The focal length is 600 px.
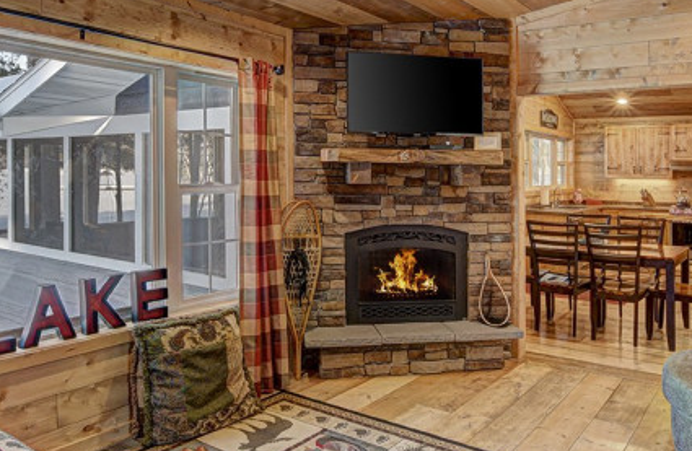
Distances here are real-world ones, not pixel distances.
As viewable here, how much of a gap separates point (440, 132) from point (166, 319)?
210 cm

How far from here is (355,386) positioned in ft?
13.5

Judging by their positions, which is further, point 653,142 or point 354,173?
point 653,142

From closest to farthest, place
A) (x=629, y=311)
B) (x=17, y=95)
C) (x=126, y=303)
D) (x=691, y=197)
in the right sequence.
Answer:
(x=17, y=95), (x=126, y=303), (x=629, y=311), (x=691, y=197)

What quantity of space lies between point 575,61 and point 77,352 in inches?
144

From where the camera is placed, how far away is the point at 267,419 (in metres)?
3.65

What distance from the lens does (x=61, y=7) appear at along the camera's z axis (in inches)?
118

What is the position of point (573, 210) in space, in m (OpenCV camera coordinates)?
(3.18, -0.21, 8.13)

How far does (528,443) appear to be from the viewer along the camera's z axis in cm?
322

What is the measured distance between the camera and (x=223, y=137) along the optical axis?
4128 millimetres

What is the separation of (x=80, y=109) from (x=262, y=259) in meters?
1.39

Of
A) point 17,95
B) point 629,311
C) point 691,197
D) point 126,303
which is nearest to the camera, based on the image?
point 17,95

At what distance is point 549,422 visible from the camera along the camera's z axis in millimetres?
3455

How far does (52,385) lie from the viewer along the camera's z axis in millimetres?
3192

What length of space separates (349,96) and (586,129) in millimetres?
5956

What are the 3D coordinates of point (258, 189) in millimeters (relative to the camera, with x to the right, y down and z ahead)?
(-550, -244, 3916)

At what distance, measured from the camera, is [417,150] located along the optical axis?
13.6 feet

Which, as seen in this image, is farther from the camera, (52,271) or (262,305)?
(262,305)

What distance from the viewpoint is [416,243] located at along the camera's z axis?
14.5 ft

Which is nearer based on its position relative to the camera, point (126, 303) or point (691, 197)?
point (126, 303)

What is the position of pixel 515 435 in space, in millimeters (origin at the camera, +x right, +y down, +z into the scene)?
(922, 1112, 3317)

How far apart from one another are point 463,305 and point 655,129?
5.32 meters

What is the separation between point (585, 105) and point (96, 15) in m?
6.91
